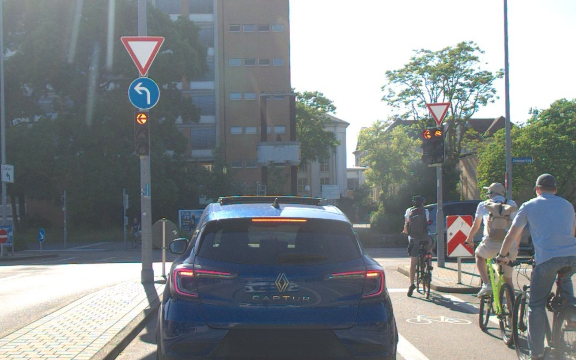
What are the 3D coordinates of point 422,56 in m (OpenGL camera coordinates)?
(12.59, 11.05, -67.56)

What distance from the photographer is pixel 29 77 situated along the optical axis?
49.0 m

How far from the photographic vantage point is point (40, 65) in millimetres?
48791

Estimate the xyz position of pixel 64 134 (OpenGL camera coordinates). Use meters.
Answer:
(-16.09, 3.13, -51.11)

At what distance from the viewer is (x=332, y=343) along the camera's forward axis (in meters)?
4.85

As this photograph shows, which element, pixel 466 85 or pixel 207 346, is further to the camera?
pixel 466 85

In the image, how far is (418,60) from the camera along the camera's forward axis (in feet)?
221

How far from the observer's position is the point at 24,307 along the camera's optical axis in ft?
37.2

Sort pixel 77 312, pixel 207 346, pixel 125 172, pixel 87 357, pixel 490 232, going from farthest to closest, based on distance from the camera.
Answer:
pixel 125 172 > pixel 77 312 > pixel 490 232 > pixel 87 357 > pixel 207 346

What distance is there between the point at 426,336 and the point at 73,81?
152 ft

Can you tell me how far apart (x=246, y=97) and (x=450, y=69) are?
24282 millimetres

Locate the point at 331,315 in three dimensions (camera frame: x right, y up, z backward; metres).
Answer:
(0.30, -0.88, -4.84)

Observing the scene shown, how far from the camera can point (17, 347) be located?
726 cm

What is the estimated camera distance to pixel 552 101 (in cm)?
4667

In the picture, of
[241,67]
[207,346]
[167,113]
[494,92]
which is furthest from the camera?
[241,67]

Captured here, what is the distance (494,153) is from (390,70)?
80.2 ft

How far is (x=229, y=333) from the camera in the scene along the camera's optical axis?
189 inches

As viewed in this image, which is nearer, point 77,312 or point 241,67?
point 77,312

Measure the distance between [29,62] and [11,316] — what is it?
44.6m

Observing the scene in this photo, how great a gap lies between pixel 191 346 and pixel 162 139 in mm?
50743

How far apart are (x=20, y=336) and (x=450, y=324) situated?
5401 mm

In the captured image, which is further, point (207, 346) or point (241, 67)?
point (241, 67)

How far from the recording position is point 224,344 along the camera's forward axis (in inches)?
188
